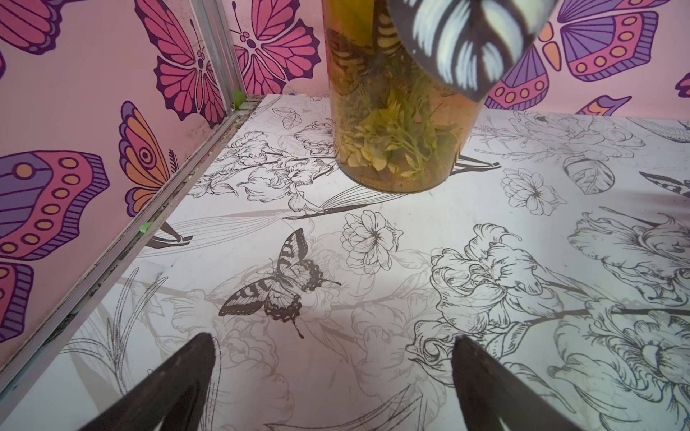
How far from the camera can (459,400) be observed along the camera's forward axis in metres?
0.088

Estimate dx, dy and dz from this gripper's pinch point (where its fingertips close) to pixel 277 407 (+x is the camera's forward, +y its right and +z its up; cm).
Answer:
(4.8, -3.3, -5.8)

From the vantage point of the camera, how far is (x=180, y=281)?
19.9cm

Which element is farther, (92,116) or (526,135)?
(526,135)

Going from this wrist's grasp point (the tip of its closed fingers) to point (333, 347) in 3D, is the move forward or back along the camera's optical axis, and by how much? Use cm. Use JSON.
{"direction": "forward", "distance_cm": 6.7}

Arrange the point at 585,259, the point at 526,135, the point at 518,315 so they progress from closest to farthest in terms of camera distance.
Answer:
1. the point at 518,315
2. the point at 585,259
3. the point at 526,135

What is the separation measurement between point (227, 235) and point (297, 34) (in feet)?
1.058

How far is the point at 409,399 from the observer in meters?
0.143

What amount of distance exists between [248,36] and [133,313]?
1.316ft

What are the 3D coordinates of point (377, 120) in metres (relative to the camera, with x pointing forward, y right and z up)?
(0.206, 0.038, 0.073)

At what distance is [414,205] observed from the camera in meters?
0.241

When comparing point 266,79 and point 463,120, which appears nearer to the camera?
point 463,120

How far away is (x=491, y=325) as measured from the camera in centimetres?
16.8

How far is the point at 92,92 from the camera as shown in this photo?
0.808ft

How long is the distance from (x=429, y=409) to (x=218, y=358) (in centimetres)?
13.5

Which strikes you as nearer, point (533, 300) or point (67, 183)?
point (533, 300)

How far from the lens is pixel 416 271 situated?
0.196 meters

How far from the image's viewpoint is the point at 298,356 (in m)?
0.160

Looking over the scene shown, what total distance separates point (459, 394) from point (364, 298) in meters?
0.097

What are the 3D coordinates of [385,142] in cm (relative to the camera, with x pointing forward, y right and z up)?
(21.9, 4.8, 5.9)

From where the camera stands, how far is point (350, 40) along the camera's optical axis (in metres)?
0.174

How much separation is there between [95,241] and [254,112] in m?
0.252

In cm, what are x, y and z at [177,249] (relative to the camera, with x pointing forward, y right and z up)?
(21.9, -14.1, -3.2)

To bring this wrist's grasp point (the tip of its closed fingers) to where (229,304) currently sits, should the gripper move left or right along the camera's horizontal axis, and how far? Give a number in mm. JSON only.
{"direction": "left", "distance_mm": 79}

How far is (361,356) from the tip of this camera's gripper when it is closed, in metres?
0.077

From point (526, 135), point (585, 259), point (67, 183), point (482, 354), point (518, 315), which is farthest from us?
point (526, 135)

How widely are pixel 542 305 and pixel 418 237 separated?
0.096 m
